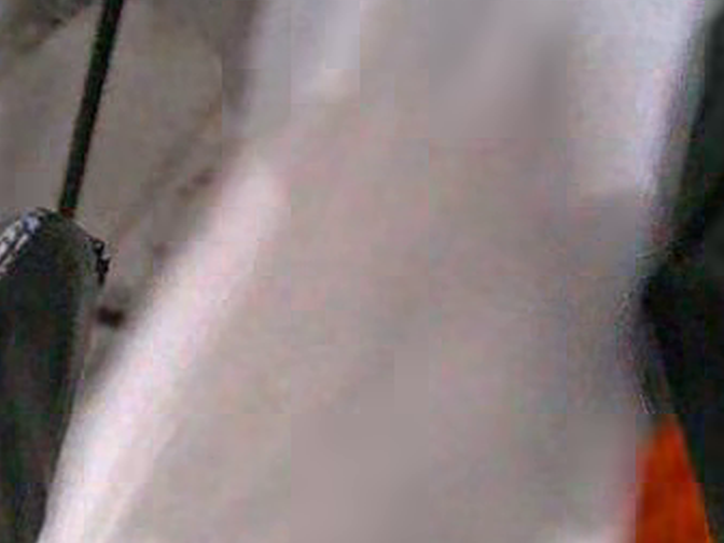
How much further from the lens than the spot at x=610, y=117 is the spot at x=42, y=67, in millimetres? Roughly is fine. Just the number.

860

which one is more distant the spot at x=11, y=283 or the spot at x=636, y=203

spot at x=636, y=203

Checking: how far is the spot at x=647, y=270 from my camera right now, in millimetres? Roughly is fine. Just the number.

97

